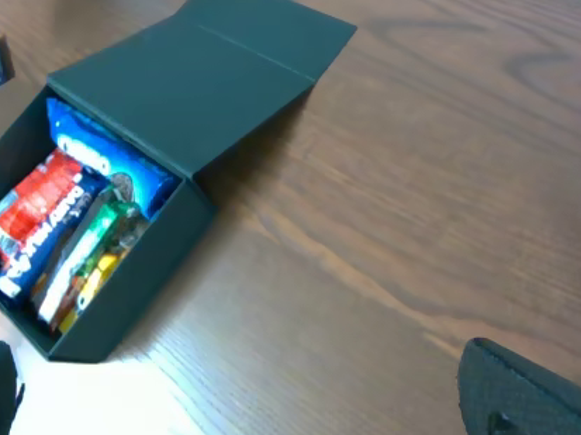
> In the camera view, which horizontal direction from the box at 189,83 is the gripper in?
Right
> If the blue Oreo pack at 145,183 were slid to the box at 189,83, which way would it move in the image, down or up?
Up
> Should the robot shift its gripper right or left to make more space between the gripper and the blue Oreo pack at 145,183?
Right
